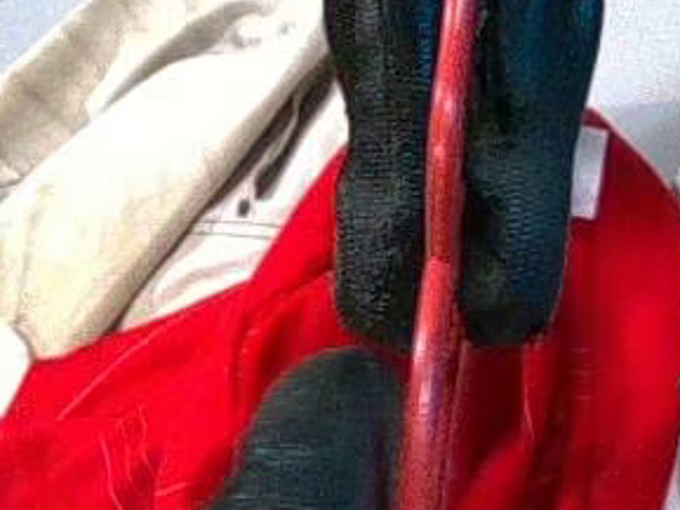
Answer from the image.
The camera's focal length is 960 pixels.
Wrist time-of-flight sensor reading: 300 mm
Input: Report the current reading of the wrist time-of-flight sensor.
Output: The wrist time-of-flight sensor reads 300 mm.
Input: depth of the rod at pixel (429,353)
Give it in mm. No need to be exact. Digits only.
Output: 98
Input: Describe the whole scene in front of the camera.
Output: Dark, textured gripper fingers reach into view around a long, thin object. Below them, a piece of bright red fabric lies next to a cream-colored cloth. A pale surface shows at the upper corners.
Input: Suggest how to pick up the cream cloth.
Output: Pinch a raised fold and lift gently.
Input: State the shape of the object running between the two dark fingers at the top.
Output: It is long and thin, with a slight bend.
